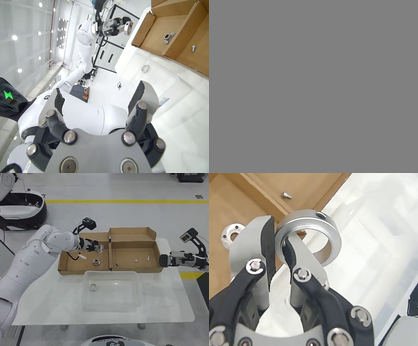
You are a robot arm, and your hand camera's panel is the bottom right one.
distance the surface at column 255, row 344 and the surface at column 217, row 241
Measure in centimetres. Approximately 29 centimetres.
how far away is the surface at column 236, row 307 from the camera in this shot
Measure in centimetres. 7 centimetres from the camera.
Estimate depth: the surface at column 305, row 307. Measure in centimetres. The surface at column 305, row 307 sits about 9 centimetres away.
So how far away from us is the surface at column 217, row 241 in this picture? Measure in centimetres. About 29 centimetres from the camera.
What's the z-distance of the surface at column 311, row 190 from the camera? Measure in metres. Close to 0.36 metres.
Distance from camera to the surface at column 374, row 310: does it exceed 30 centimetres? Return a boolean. true
